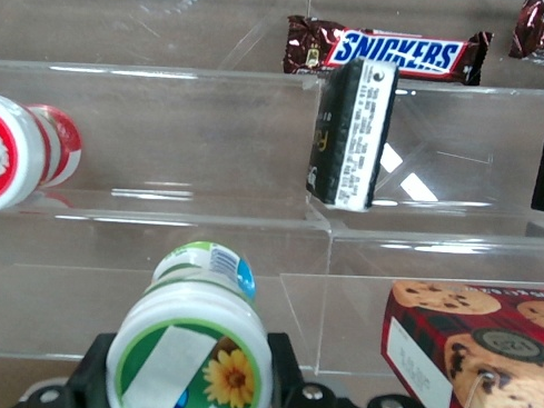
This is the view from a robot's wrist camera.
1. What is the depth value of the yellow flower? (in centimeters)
The depth is 13cm.
